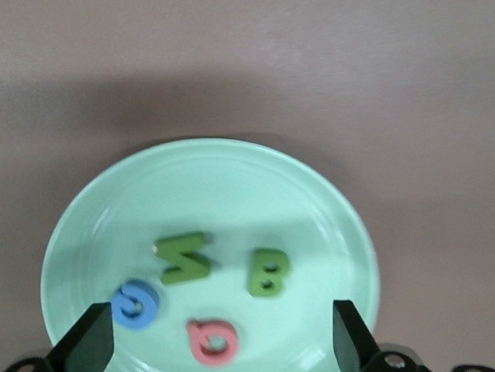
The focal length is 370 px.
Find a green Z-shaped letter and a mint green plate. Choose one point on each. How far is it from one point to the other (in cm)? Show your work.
Green Z-shaped letter: pixel (182, 258), depth ~ 22.8 cm
Mint green plate: pixel (207, 181), depth ~ 22.2 cm
Difference across the image ~ 5.0 cm
Depth difference = 22.8 - 22.2 = 0.6 cm
Total distance = sqrt(difference across the image**2 + depth difference**2) = sqrt(5.0**2 + 0.6**2) = 5.0 cm
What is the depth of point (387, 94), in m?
0.218
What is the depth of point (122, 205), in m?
0.223
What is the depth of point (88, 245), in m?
0.226
